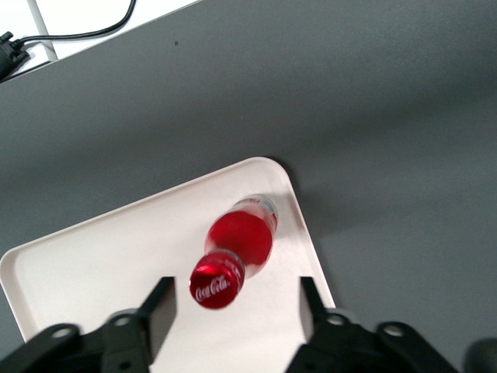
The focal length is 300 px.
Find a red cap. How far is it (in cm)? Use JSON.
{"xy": [216, 279], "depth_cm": 15.8}
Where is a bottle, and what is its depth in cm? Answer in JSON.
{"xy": [238, 240], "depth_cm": 20.0}
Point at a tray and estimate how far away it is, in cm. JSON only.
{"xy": [95, 268], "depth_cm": 35.1}
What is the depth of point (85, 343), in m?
0.101
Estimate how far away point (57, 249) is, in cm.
35.4
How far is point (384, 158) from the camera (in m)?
0.311
